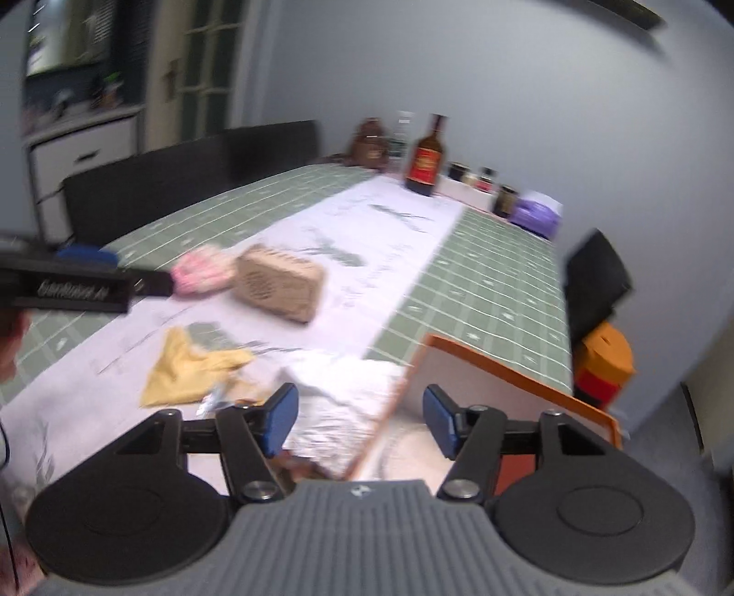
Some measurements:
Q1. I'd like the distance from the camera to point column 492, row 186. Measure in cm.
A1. 99.7 centimeters

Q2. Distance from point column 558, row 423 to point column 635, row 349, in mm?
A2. 1415 millimeters

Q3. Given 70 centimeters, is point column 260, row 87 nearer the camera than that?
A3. nope

